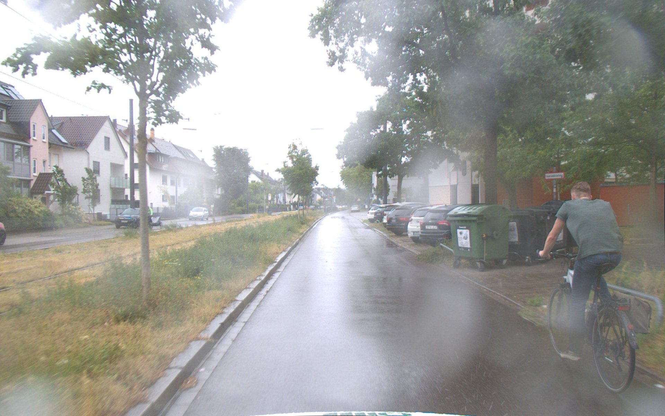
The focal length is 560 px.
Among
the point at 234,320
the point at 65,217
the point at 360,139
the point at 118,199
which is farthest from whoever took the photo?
the point at 118,199

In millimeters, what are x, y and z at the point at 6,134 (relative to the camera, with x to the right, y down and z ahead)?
(-24357, -4915, 41133)

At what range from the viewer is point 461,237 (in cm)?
1336

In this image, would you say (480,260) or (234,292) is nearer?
(234,292)

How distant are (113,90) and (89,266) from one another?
1066 cm

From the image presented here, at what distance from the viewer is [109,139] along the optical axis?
204 feet

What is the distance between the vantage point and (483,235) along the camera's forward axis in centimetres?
1275

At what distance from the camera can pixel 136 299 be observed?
279 inches

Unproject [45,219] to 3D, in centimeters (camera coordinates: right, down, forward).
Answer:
(-2115, 105, 4053)

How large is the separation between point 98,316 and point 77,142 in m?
55.4

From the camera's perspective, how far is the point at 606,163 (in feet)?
73.4

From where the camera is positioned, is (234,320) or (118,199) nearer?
(234,320)

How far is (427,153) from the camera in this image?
39832mm

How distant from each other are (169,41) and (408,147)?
3917 centimetres

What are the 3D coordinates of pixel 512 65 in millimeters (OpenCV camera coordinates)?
(3579, -2725, 11502)

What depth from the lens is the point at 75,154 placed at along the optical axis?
56.8 metres

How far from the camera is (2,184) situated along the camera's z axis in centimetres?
3393

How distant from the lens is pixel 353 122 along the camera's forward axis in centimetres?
4386

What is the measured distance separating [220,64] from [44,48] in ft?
8.33

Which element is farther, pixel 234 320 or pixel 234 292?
pixel 234 292

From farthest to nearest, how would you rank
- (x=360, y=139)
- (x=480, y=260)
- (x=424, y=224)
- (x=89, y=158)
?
1. (x=89, y=158)
2. (x=360, y=139)
3. (x=424, y=224)
4. (x=480, y=260)

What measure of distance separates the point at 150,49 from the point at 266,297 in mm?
4180

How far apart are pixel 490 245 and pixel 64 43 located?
9.74 metres
